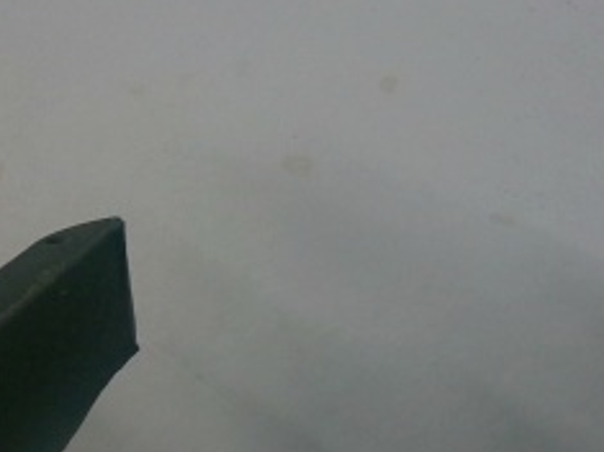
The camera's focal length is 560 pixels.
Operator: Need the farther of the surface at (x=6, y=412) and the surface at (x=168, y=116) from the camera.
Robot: The surface at (x=168, y=116)
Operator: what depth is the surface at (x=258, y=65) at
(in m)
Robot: 0.185 metres
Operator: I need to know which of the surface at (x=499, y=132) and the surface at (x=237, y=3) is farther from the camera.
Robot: The surface at (x=237, y=3)
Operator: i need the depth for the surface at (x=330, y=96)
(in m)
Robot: 0.175 metres
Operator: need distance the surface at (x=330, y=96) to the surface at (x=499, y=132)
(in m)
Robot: 0.054 metres
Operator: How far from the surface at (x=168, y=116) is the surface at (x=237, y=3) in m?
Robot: 0.058 metres
